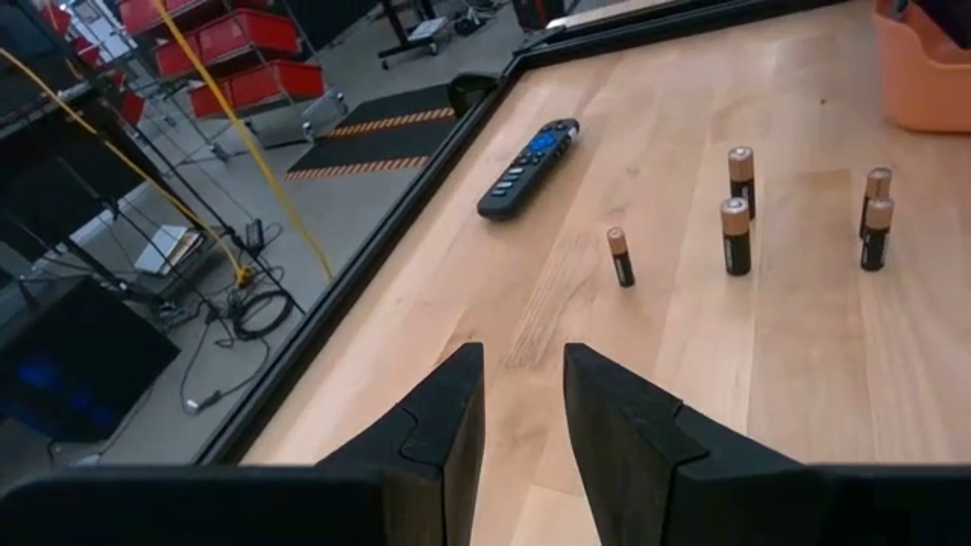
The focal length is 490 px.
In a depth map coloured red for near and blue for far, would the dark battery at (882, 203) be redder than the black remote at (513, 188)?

yes

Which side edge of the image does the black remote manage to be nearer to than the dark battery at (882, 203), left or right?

left

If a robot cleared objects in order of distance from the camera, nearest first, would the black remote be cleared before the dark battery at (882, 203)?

no

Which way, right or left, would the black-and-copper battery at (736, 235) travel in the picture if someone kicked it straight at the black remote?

left

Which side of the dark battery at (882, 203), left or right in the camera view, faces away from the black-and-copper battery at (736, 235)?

right

